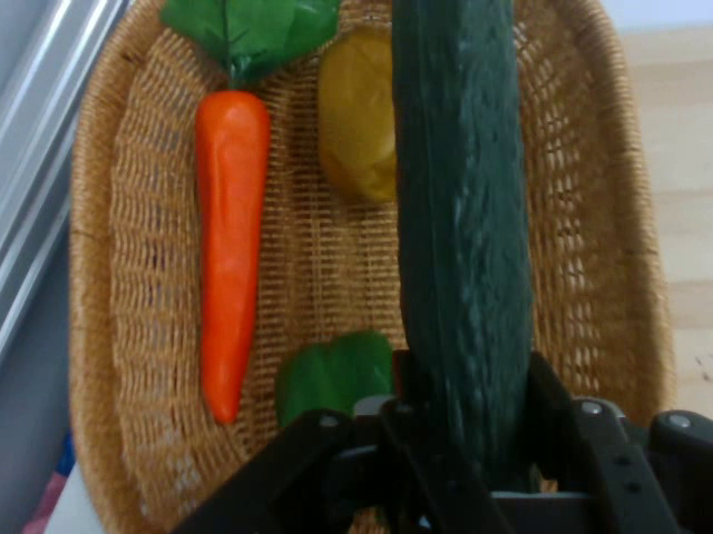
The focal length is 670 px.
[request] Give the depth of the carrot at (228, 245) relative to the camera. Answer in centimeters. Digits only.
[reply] 34.8
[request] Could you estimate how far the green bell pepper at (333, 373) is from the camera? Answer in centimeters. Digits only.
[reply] 30.4
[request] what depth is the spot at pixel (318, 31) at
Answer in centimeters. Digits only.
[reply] 35.9
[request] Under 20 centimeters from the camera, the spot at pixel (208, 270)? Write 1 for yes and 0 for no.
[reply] 0
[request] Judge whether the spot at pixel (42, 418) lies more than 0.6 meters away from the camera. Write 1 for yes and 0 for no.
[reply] 0
